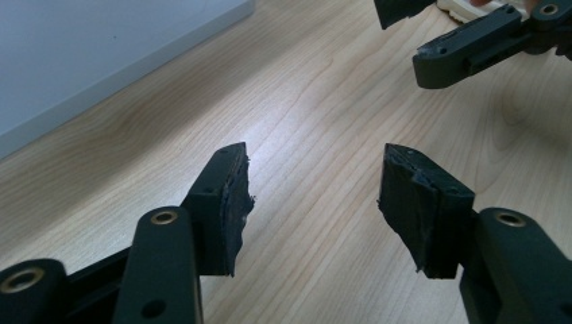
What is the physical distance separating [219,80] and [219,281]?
11.6cm

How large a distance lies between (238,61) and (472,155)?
170 mm

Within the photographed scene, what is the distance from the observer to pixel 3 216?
0.12m

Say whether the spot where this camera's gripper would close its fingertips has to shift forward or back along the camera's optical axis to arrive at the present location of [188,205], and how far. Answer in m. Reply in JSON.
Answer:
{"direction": "back", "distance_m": 0.037}

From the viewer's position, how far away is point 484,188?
18.7 centimetres

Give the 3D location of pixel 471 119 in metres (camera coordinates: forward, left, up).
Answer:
(0.213, -0.135, 0.031)

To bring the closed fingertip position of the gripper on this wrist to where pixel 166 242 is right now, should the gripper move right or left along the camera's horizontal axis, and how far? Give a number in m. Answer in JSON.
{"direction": "left", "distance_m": 0.036}

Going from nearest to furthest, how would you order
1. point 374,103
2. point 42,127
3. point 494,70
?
point 42,127 → point 374,103 → point 494,70

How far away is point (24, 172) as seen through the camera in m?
0.13

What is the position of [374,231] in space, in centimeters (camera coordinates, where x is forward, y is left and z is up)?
(15.7, -4.7, -3.7)

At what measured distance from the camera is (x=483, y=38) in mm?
123

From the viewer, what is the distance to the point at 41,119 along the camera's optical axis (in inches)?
5.52

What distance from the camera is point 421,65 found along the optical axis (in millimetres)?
134

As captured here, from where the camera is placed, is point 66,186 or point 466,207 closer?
point 466,207

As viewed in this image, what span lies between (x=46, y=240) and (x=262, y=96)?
0.423 ft

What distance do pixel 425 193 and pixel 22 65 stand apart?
0.639 feet

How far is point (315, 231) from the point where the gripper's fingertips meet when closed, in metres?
0.05

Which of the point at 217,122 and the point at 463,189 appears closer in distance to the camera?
the point at 463,189

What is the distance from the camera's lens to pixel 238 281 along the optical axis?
13.2 centimetres

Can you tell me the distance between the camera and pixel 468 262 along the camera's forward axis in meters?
0.07

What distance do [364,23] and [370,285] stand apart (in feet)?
0.65

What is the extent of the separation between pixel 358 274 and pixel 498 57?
0.12 metres

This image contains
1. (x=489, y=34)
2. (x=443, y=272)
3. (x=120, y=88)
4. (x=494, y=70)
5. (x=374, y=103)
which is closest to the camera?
(x=443, y=272)

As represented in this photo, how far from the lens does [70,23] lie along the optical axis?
0.17 m

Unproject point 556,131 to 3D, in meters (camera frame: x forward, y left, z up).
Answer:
(0.226, -0.211, 0.024)

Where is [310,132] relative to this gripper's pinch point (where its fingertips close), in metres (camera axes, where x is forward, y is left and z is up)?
(0.066, -0.005, 0.020)

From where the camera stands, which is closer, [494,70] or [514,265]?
[514,265]
